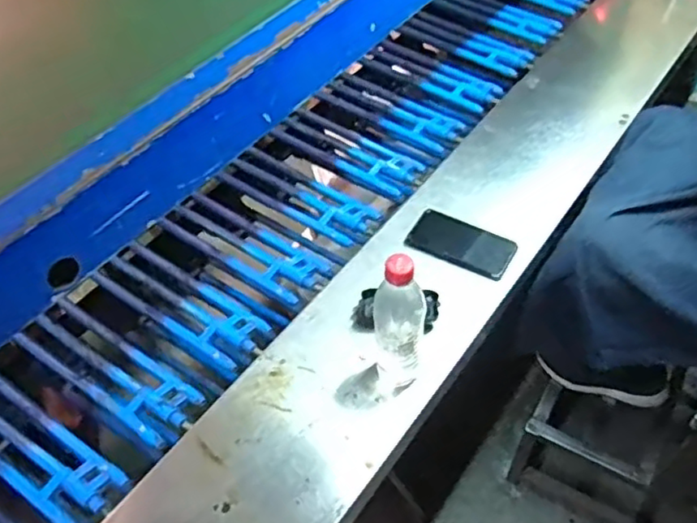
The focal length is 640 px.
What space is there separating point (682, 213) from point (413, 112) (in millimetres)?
542

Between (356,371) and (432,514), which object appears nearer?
(356,371)

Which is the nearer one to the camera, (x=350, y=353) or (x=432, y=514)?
(x=350, y=353)

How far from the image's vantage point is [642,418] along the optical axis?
1238mm

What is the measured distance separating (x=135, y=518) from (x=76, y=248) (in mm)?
375

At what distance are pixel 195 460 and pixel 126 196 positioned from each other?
0.37 meters

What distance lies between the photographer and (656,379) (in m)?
1.18

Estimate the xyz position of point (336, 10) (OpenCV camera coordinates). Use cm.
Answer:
(-0.9, -24.4, 65.4)

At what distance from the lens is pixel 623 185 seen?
1.12m

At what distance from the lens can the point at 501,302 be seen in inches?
35.07

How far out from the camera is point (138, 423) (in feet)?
2.82

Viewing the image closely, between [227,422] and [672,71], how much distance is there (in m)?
1.12

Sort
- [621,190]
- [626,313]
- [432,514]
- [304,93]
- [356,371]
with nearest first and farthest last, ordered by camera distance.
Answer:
[304,93] → [356,371] → [626,313] → [621,190] → [432,514]

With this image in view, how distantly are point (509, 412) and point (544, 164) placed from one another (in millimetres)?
638

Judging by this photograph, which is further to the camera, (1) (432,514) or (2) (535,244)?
(1) (432,514)

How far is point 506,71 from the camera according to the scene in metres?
1.33

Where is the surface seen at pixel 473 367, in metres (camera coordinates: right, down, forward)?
(0.296, 0.249, 1.456)

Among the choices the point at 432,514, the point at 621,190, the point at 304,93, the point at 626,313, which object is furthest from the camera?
the point at 432,514

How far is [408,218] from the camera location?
1.01 meters

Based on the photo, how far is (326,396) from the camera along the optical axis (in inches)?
32.60

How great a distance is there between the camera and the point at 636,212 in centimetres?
95.0

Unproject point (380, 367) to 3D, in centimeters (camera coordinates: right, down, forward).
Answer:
(4.5, 14.1, 83.0)

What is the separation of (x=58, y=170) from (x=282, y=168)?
66.3cm
